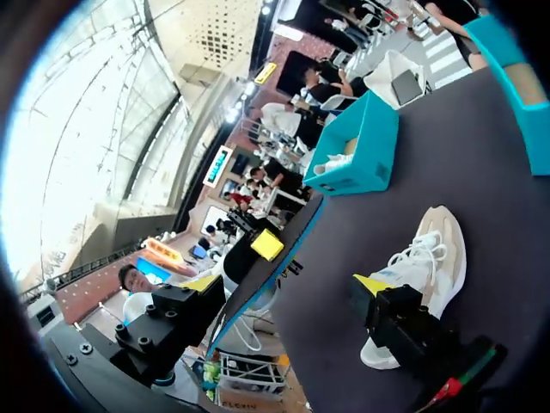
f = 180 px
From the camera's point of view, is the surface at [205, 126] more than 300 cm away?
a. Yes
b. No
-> a. Yes
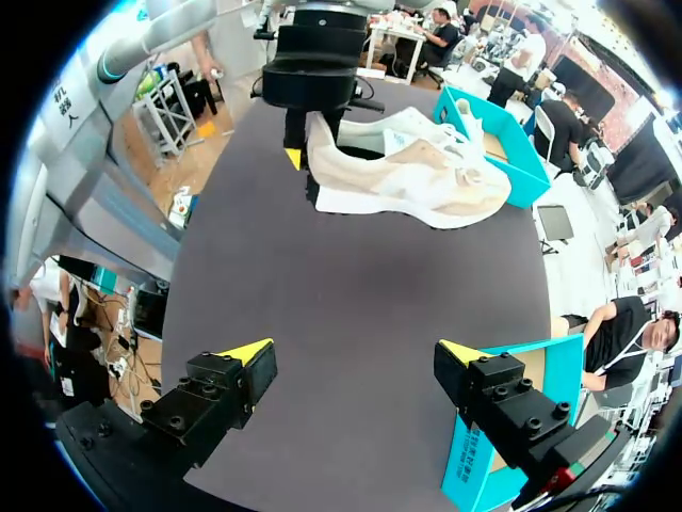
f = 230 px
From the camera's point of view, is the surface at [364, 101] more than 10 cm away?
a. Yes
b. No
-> a. Yes
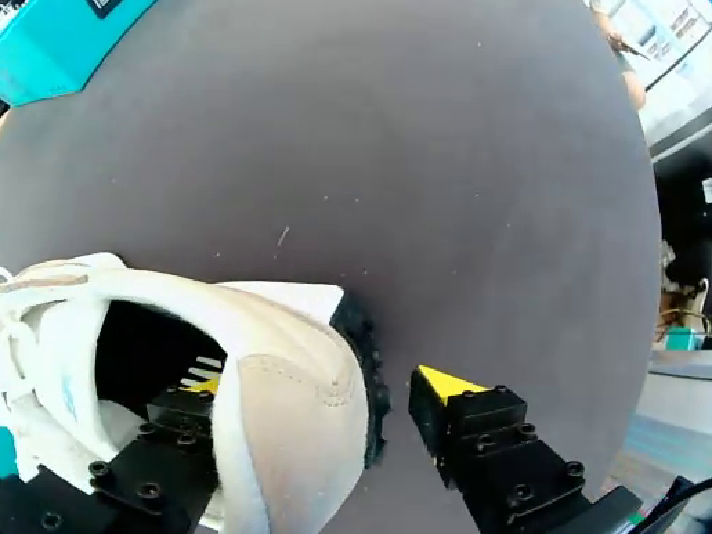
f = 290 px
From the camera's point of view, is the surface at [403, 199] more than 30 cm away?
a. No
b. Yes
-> a. No
